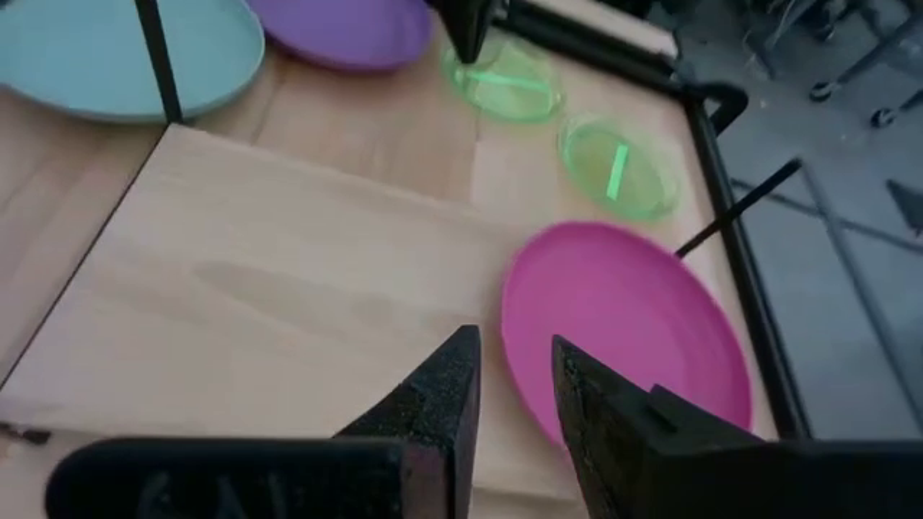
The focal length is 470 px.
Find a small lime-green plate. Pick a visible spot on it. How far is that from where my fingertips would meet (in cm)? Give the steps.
Where the fingertips would meet: at (509, 342), depth ≈ 10.9 cm
Small lime-green plate: at (613, 172), depth ≈ 51.3 cm
Forward = object depth − fingertip depth = 51.3 − 10.9 = 40.4 cm
Right of the fingertips ≈ 15.3 cm
Down from the fingertips ≈ -11.7 cm
Distance = √(forward² + right² + down²) = √(40.4² + 15.3² + (-11.7)²) = 44.8 cm
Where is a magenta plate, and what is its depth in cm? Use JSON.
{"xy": [600, 289], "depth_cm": 34.6}
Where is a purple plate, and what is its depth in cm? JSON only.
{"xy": [351, 35], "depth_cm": 47.1}
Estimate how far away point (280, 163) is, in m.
0.321
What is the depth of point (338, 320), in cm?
27.7
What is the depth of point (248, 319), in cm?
26.0
